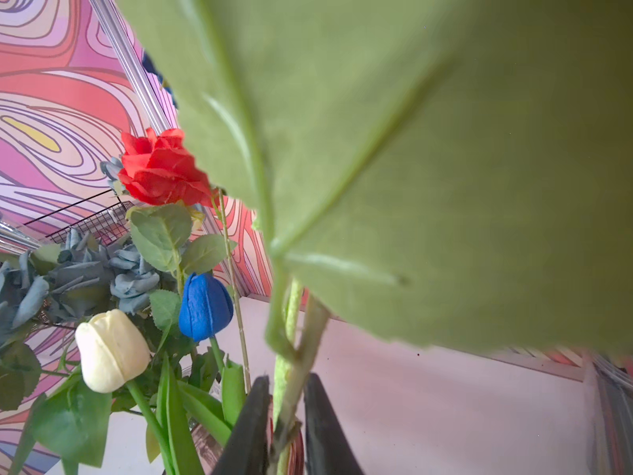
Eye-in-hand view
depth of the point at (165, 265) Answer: 8.7 inches
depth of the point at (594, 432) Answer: 9.8 inches
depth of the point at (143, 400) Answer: 6.8 inches
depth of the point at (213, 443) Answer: 7.2 inches
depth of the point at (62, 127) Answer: 21.3 inches
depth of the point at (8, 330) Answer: 6.9 inches
